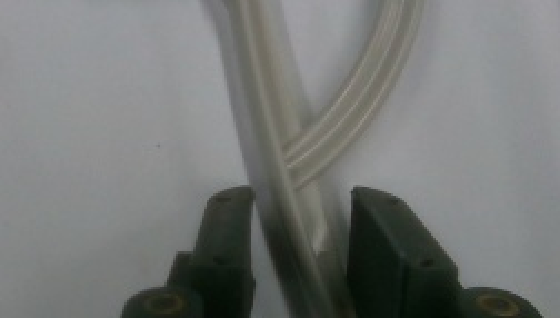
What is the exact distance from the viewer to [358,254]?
0.088m

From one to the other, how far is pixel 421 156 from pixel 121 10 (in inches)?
3.20

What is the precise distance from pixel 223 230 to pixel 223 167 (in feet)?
0.122

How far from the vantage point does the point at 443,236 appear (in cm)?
11.6

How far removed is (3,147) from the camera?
110 mm

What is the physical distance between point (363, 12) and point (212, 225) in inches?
2.87

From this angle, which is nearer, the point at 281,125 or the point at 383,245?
the point at 383,245

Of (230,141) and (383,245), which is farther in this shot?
(230,141)

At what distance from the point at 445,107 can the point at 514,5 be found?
0.110ft

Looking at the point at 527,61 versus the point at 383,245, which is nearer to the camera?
the point at 383,245

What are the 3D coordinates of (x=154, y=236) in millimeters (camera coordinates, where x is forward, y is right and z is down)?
(110, -29, 18)

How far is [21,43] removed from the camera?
0.115 meters

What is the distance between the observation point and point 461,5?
0.127 metres

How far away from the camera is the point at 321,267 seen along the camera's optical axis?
0.363ft

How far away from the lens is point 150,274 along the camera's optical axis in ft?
0.354

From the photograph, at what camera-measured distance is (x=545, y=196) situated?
0.395 ft

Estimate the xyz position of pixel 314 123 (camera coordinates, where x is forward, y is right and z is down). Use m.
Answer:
(0.117, 0.008, -0.008)

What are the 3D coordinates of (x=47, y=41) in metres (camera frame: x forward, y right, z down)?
(0.116, -0.056, -0.028)

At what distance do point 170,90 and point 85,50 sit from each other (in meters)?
0.023

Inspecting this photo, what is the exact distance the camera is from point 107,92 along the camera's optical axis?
0.376 ft

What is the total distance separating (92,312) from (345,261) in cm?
5.9
